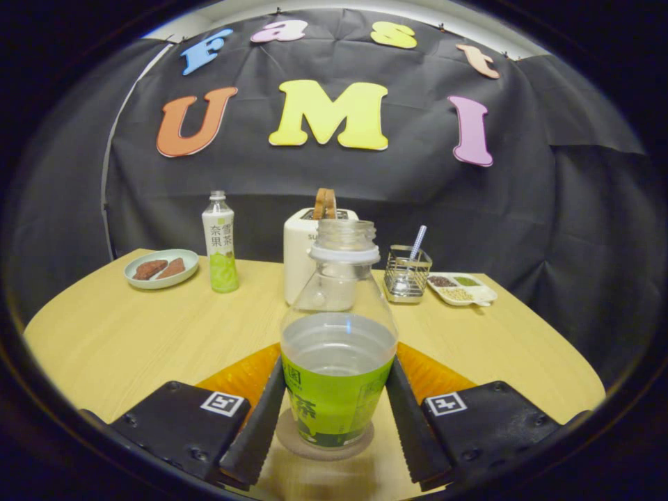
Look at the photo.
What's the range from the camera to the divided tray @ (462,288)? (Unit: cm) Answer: It's 45.1 centimeters away.
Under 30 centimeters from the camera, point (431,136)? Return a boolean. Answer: false
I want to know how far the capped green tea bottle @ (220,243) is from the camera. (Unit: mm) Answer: 358 millimeters.
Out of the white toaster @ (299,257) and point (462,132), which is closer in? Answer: The white toaster @ (299,257), by the look of it.
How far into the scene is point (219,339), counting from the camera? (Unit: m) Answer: Point (219,339) sits about 0.264 meters away.
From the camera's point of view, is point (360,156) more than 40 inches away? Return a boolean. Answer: false
